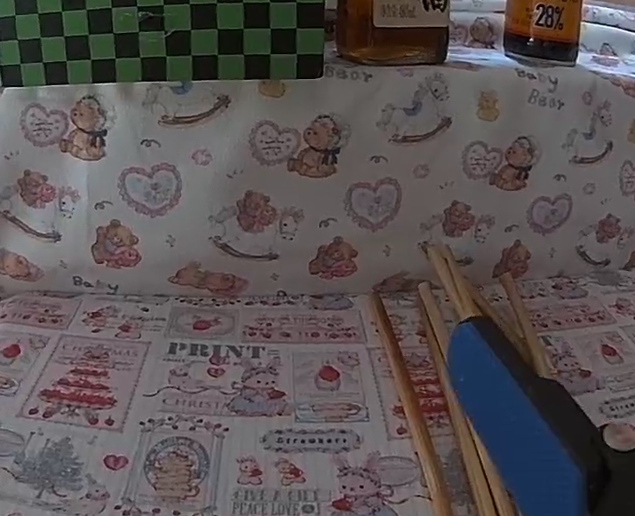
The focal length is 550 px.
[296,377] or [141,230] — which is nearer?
[296,377]

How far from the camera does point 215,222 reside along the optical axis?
31.2 centimetres

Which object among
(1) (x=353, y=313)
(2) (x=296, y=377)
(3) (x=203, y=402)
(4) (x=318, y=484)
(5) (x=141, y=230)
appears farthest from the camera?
(1) (x=353, y=313)

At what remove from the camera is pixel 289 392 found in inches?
10.72

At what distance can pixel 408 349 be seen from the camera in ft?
1.01

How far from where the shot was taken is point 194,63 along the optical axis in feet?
0.84

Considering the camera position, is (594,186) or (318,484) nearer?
(318,484)

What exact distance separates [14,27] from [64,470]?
0.22 m

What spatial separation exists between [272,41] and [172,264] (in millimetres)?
145

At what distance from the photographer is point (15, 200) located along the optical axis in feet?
0.96

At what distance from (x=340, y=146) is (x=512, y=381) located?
0.763ft

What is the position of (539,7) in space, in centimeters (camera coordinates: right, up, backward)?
(16.1, 16.2, -32.8)

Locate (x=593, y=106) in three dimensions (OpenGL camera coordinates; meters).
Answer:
(0.190, 0.091, -0.325)

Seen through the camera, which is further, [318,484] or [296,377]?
[296,377]

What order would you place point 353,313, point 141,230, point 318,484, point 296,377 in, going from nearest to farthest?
point 318,484, point 296,377, point 141,230, point 353,313

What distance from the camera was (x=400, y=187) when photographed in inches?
12.95

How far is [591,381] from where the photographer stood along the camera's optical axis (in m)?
0.28

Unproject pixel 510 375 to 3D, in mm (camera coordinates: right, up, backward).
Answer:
(36, -22, -94)

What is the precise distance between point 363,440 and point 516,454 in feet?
0.54

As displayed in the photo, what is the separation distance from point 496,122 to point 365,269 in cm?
12.2

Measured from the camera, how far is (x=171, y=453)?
228mm

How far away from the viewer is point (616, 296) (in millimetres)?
360

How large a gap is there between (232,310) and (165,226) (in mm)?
68
